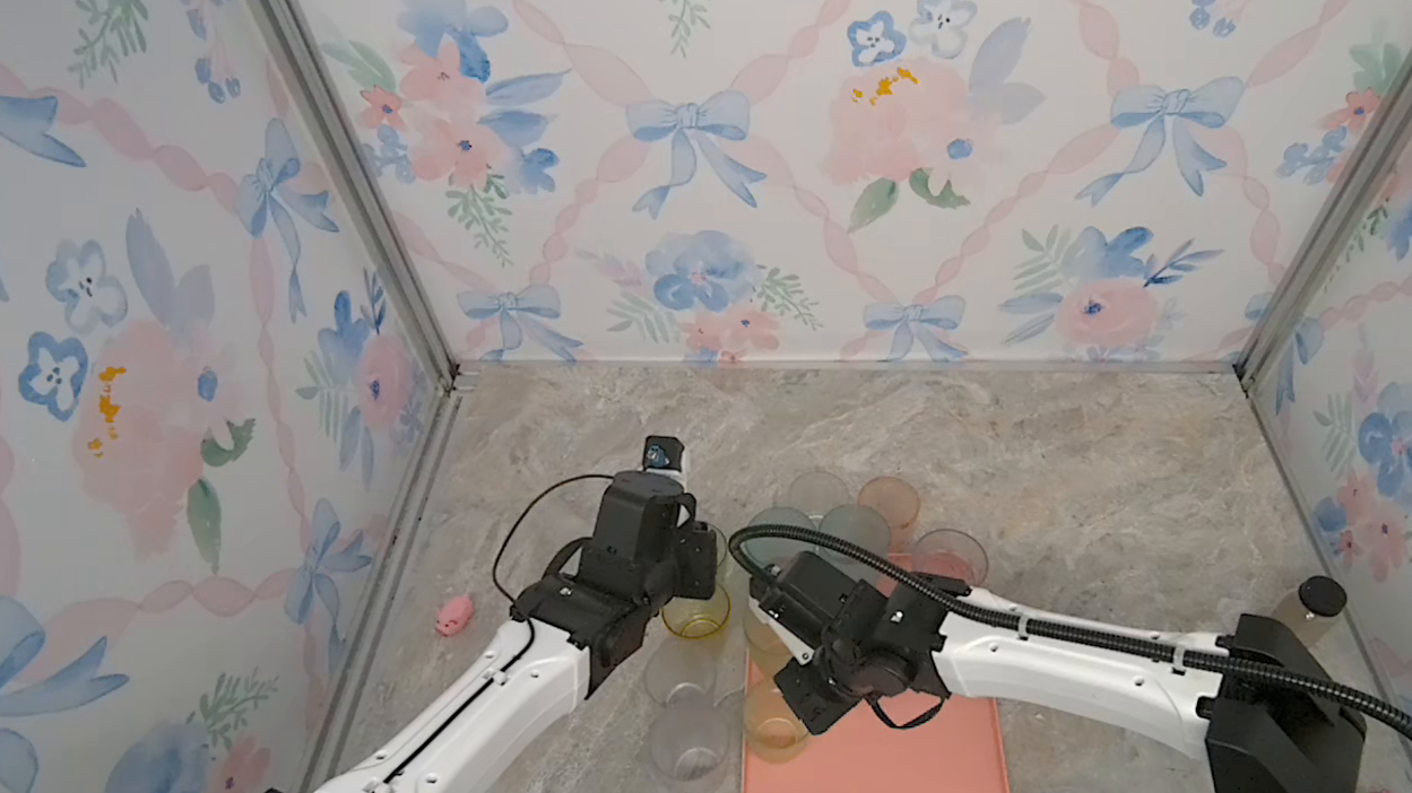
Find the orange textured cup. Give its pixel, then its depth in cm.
(890, 497), 103.7 cm
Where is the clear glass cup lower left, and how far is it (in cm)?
(690, 743), 88.6 cm
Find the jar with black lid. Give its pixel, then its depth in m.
(1323, 595), 0.898 m
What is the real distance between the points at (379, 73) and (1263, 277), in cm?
115.0
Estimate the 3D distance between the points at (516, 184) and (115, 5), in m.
0.428
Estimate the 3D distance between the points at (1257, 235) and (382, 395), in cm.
118.4
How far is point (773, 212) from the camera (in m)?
1.093
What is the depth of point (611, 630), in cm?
60.1
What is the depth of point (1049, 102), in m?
0.988
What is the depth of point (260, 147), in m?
0.878
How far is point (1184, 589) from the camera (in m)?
1.015
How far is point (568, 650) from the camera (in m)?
0.565
